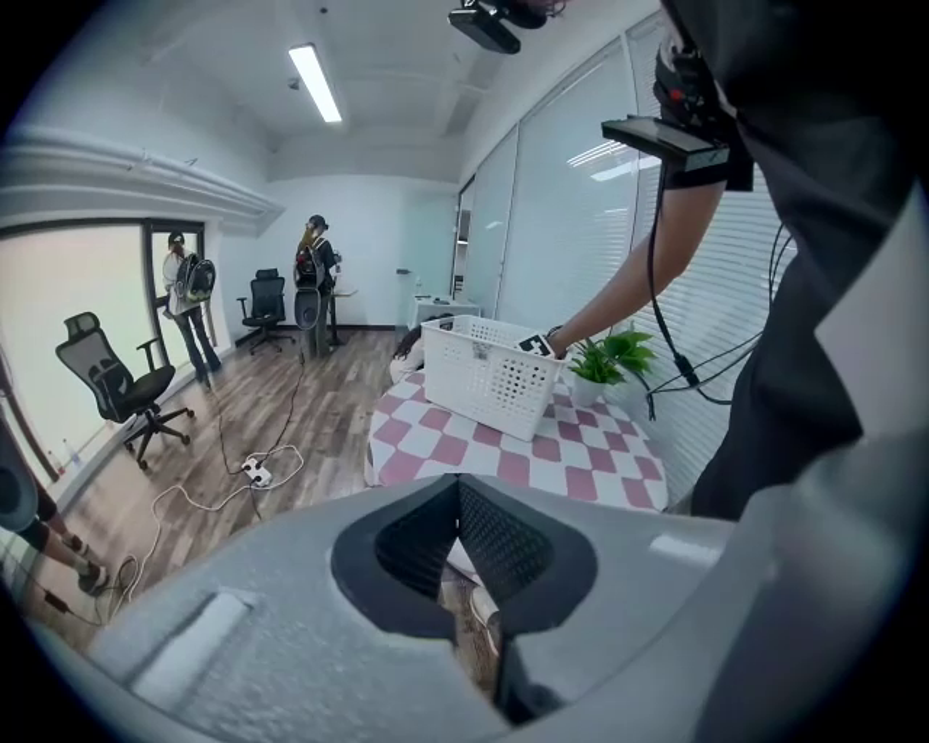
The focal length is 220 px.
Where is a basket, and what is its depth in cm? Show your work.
Location: (485, 380)
Edges: (426, 349), (551, 393)
Span in pixels = √((551 - 426)² + (393 - 349)²) = 133 px
True span ≈ 30.7 cm
Distance = focal length · true span / span in pixels = 220 · 30.7 / 133 = 50.8 cm
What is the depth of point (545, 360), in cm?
40.1
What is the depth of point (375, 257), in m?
3.191
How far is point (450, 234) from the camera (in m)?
3.334
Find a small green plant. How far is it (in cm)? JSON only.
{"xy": [598, 364], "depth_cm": 63.0}
